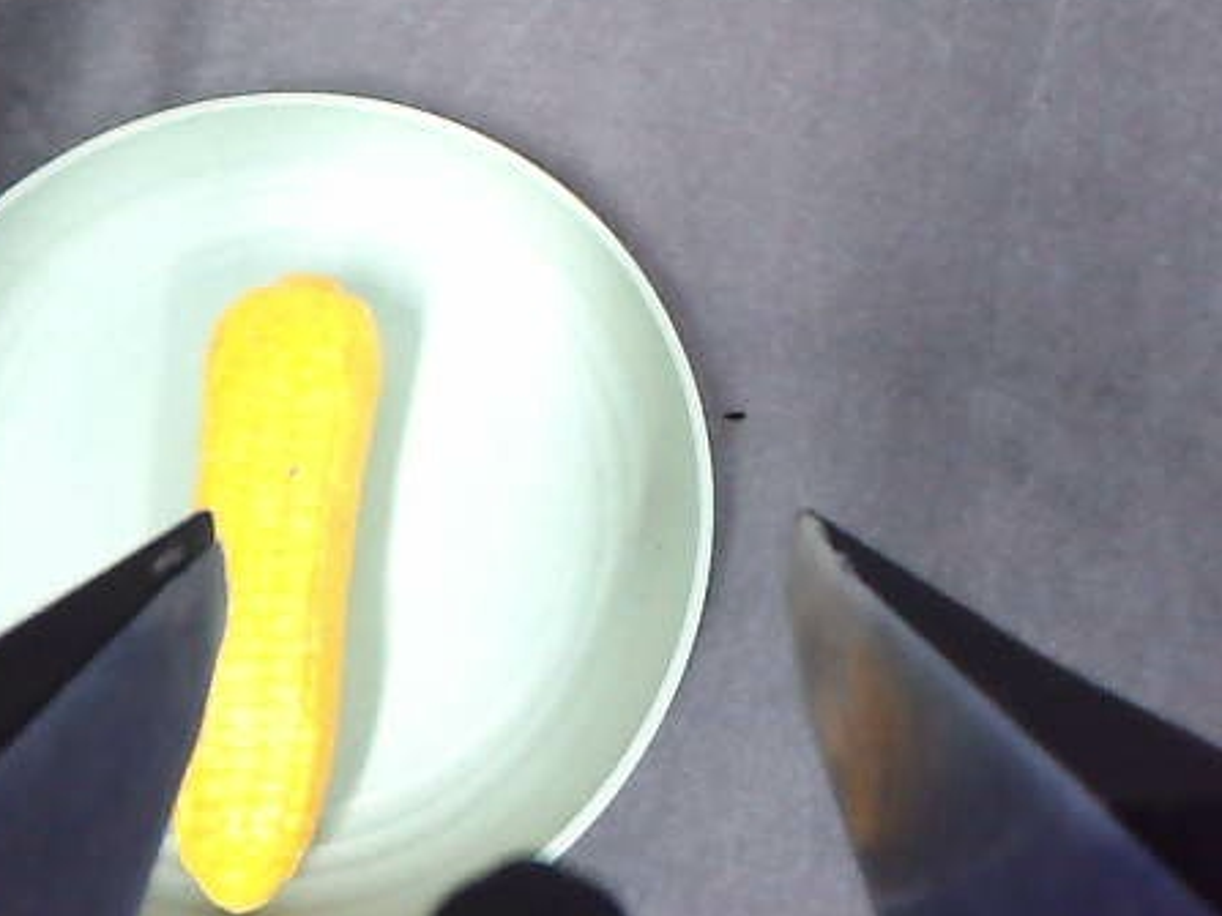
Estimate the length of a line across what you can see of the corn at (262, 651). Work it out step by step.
True size ≈ 13.3 cm
Edge pixels: (234, 911), (304, 278)
Size in the image = √((304 − 234)² + (911 − 278)²) = 637 px
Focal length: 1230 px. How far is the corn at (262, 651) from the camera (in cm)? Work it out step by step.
Depth = focal length × true size / size in the image = 1230 × 13.3 / 637 = 25.7 cm
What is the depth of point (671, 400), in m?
0.294
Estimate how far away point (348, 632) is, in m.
0.292
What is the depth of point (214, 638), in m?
0.124
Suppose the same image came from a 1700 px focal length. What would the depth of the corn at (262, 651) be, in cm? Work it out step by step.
Depth = focal length × true size / size in the image = 1700 × 13.3 / 637 = 35.5 cm
